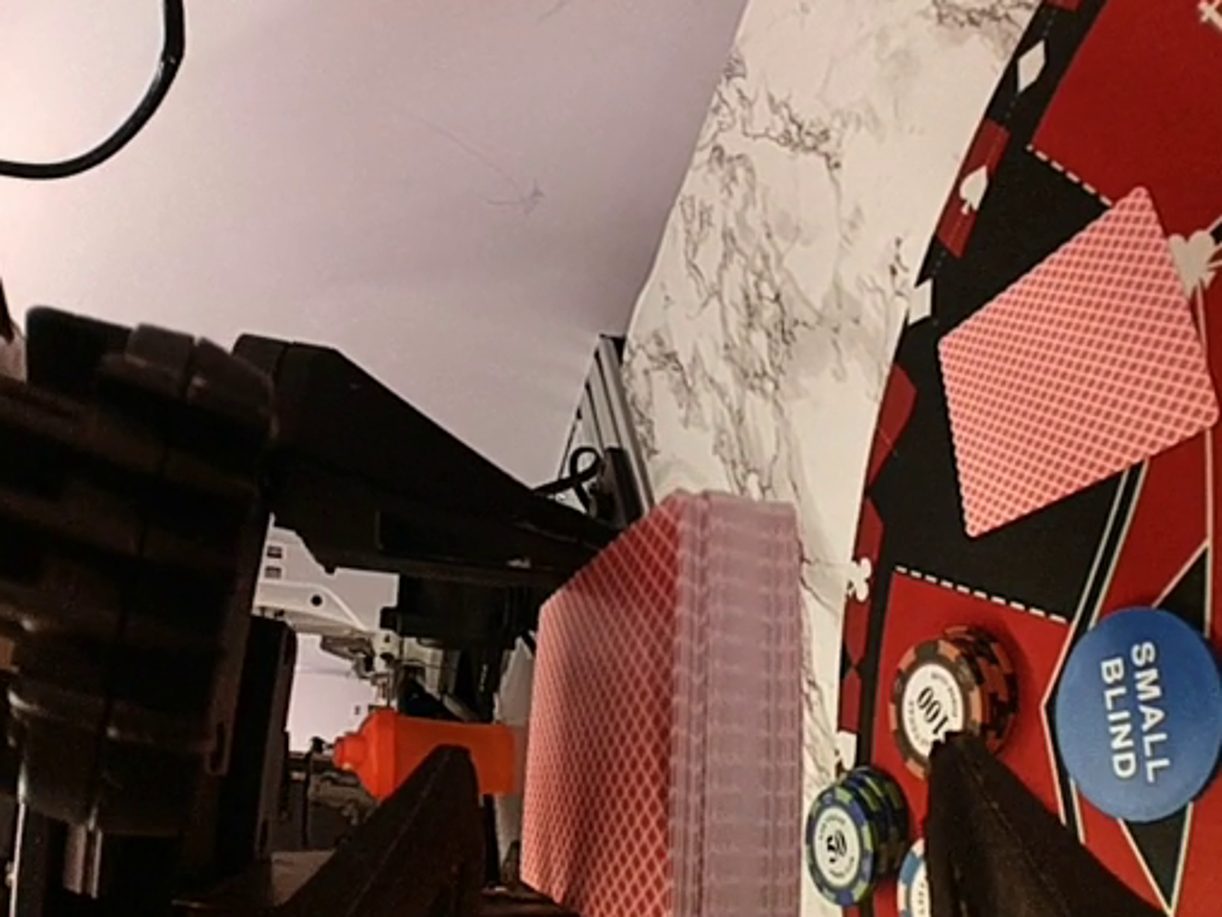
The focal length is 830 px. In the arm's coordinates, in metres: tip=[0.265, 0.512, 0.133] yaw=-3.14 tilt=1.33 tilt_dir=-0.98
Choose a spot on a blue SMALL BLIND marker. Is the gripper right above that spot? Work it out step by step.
Blue SMALL BLIND marker: pixel (1141, 706)
Where the gripper would land: (706, 784)
Gap right in the image ≈ -0.020 m (measured parallel to the ground, though from here the point appears right of the landing spot)
Gap up in the image ≈ 0.007 m
Image right, in the arm's axes = (cos(yaw), sin(yaw)) = (cos(-3.14), sin(-3.14)) = (-1.000, -0.002)
Image up, in the arm's axes = (-sin(yaw), cos(yaw)) = (0.002, -1.000)
Move = gap right · image right + gap up · image up = -0.020 · (-1.000, -0.002) + 0.007 · (0.002, -1.000) = (0.020, -0.007) m
New position = tip + move = (0.265, 0.512) + (0.020, -0.007) = (0.285, 0.505) m
Distance to move = √(0.020² + (-0.007)²) = 0.021 m
Lined up (within 0.02 m)? 0.021 ≥ 0.02, so no
